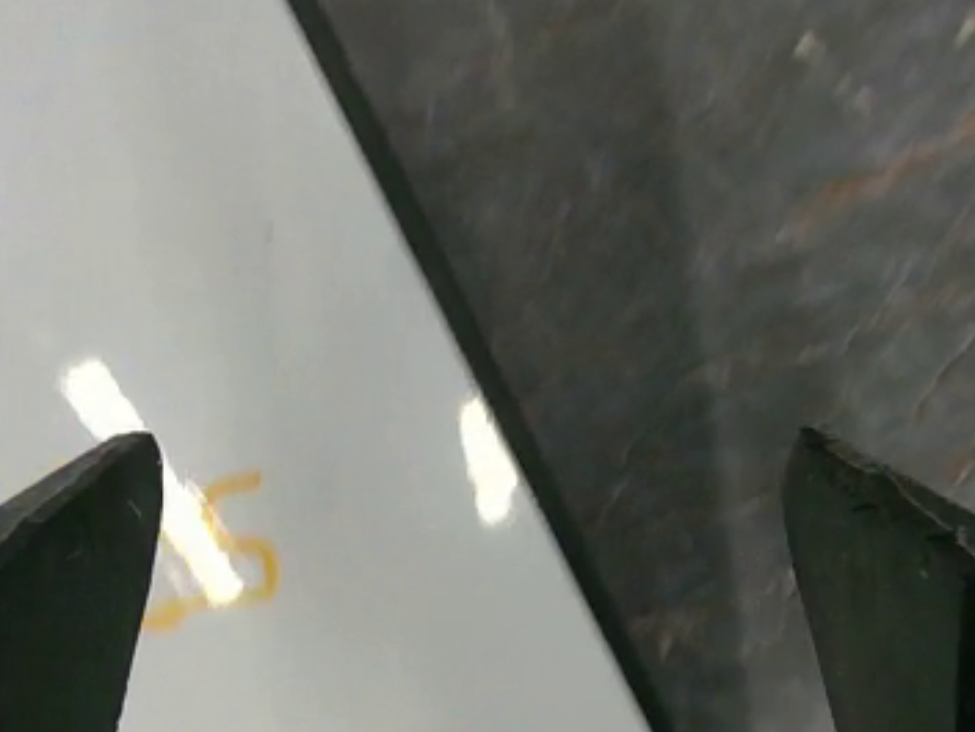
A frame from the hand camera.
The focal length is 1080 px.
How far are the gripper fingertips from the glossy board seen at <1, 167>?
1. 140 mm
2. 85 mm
1
